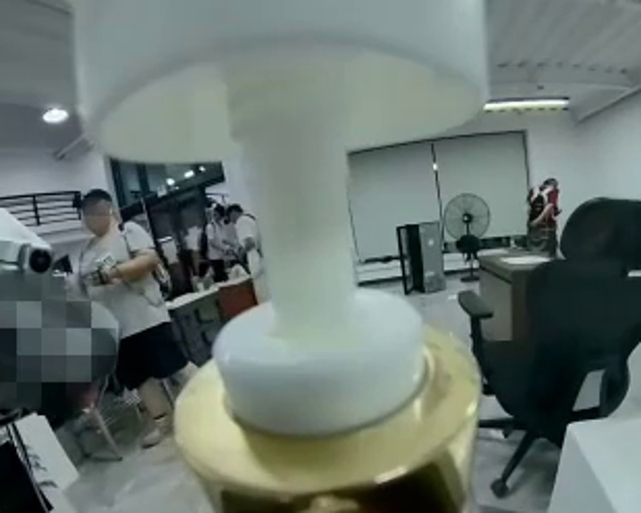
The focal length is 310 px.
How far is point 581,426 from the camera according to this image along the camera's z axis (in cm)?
47.6

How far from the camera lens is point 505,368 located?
0.991 m

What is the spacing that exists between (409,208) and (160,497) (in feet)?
17.627

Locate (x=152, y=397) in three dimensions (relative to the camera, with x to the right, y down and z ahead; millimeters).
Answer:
(-1167, 871, 1881)

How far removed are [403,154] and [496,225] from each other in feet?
6.683

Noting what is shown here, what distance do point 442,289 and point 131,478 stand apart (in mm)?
4312

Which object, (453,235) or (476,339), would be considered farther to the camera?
(453,235)

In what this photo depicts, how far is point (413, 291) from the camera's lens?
461.7 cm

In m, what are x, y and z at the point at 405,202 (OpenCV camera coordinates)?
(1.467, -0.990, 5.590)

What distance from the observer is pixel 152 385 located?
1.869 m

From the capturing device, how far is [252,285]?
3894 mm

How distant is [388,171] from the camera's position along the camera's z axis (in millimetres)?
5635

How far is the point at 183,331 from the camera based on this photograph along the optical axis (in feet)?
9.129

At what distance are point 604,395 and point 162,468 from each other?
2.246 metres

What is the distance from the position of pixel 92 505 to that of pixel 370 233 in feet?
17.591

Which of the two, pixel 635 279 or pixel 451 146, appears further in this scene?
pixel 451 146

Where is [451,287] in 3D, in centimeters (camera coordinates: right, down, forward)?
(192.7, 39.6, 443.6)

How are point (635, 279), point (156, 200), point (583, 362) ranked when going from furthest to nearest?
point (156, 200)
point (583, 362)
point (635, 279)

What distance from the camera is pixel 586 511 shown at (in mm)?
339

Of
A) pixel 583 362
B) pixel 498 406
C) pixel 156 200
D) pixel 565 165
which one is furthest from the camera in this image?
pixel 156 200

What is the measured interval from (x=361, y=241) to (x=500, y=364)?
4.846 metres

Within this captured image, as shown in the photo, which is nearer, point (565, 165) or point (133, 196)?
point (565, 165)

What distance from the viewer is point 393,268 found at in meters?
5.699
